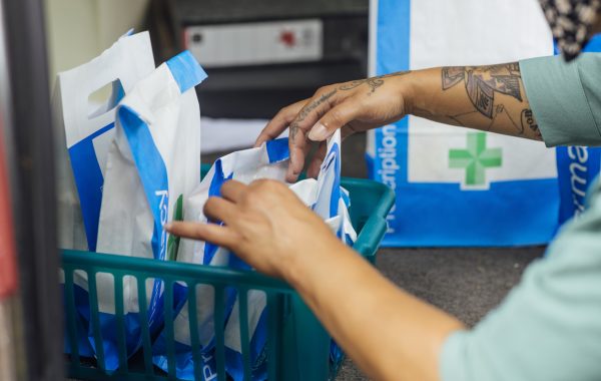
estimated depth of the white plastic bag @ 91,149 (inches): 44.1
